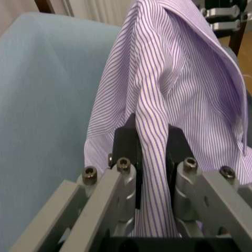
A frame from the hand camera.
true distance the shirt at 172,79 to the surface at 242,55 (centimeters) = 138
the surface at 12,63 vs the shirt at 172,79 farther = surface at 12,63
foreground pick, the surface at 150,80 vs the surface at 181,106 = surface at 150,80
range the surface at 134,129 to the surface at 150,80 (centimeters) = 3
